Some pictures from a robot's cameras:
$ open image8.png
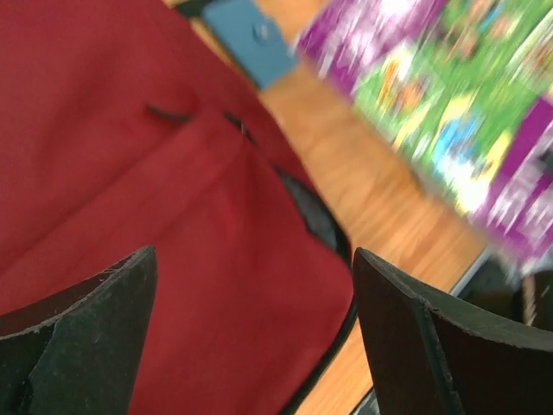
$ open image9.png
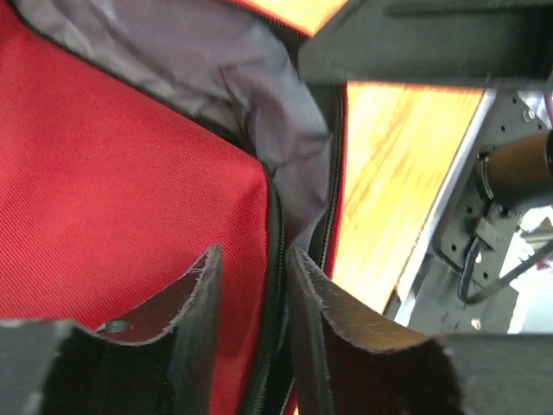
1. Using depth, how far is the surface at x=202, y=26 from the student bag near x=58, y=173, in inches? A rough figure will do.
4in
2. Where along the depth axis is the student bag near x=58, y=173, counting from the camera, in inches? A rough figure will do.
6in
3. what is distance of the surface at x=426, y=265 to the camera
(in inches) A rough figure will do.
12in
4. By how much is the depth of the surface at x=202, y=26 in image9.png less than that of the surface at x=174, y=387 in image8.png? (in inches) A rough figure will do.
4in
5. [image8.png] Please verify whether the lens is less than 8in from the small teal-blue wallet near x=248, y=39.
no
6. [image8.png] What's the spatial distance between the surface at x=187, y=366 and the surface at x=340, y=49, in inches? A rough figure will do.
10in
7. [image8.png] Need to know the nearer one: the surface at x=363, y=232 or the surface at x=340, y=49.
the surface at x=340, y=49
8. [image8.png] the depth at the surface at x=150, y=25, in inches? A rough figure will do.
12in
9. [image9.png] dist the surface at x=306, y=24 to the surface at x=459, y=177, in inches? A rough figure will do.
7in
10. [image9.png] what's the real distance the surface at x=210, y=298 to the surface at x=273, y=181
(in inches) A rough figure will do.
4in
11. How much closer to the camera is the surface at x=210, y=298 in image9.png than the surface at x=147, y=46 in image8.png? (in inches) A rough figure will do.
8in
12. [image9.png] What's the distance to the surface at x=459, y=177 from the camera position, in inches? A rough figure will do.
13in
